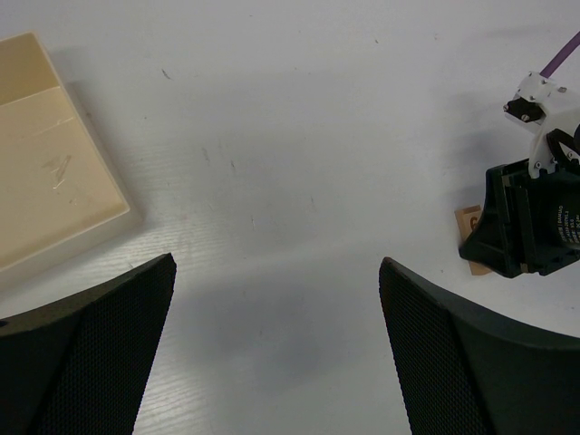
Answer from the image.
What depth would a depth sensor at the camera report for the tan block at (466, 218)?
A: 5.6 in B: 3.5 in C: 14.9 in D: 9.2 in
C
In this picture, how far from the camera is the point at (543, 24)?
A: 9.8 in B: 35.5 in C: 18.6 in
C
Figure out whether the point at (469, 396) or the point at (221, 201) is nearer the camera.
A: the point at (221, 201) B: the point at (469, 396)
B
distance from camera to the point at (444, 381)?
A: 1.2 in B: 5.7 in C: 2.0 in D: 3.4 in
D
So how far away from us is the point at (110, 101) in this picture?
A: 6.2 in B: 3.0 in C: 12.9 in
C
